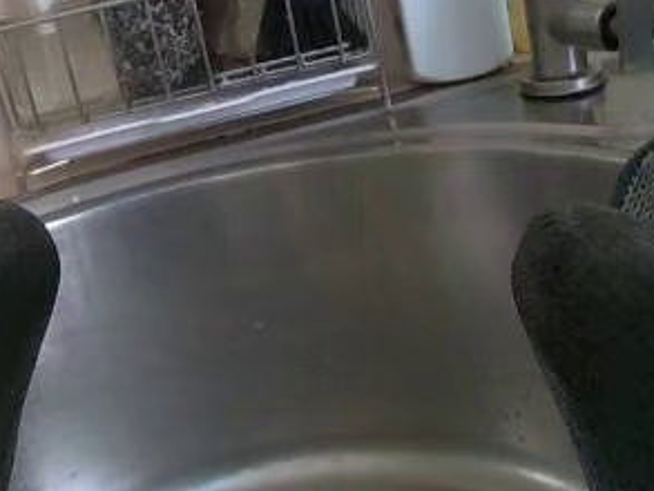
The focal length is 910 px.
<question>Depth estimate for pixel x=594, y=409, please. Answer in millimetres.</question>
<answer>90</answer>
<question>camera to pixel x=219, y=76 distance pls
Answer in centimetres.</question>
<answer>46.2</answer>
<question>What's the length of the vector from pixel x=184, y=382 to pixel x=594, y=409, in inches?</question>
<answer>15.2</answer>
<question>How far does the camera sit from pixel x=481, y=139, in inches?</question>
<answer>16.6</answer>
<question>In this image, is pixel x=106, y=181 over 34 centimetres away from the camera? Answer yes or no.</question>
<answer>Yes.</answer>
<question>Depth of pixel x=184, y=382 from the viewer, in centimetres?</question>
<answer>46.0</answer>
